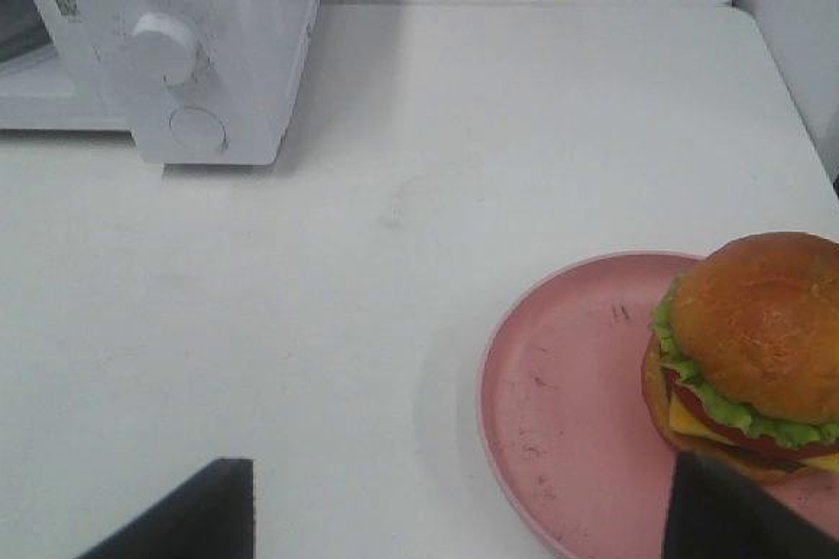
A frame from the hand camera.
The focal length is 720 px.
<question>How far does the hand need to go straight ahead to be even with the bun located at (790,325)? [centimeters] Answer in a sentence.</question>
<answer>Depth-wise, along the approach, the bun located at (790,325) lies in front of the fingers by 17.0 centimeters.</answer>
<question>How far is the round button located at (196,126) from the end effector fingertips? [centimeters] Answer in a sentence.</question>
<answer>The round button located at (196,126) lies roughly 43.3 centimeters from the fingertips.</answer>
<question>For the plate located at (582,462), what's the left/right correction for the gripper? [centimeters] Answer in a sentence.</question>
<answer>With respect to the gripper tips, the lateral displacement of the plate located at (582,462) is 6.8 centimeters right.</answer>
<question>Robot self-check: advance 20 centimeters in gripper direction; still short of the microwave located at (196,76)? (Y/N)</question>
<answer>Y</answer>
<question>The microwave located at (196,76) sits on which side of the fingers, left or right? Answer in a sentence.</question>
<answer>The microwave located at (196,76) is positioned to the gripper's left.</answer>
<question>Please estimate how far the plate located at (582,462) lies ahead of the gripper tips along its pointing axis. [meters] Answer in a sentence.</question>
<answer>The forward offset of the plate located at (582,462) from the gripper's fingertips along the approach axis is 0.227 meters.</answer>
